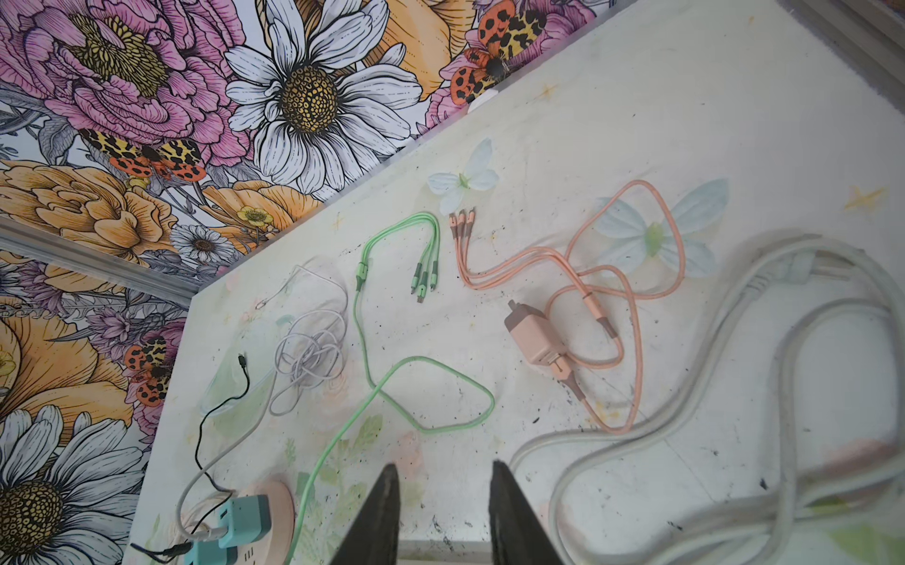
Q1. how much to nudge the hand left or right for the pink-brown plug near (536, 341)
A1. Right 7.6 centimeters

Q2. How much more forward travel do the fingers need to be level with the pink-brown plug near (536, 341)?
A2. 16.3 centimeters

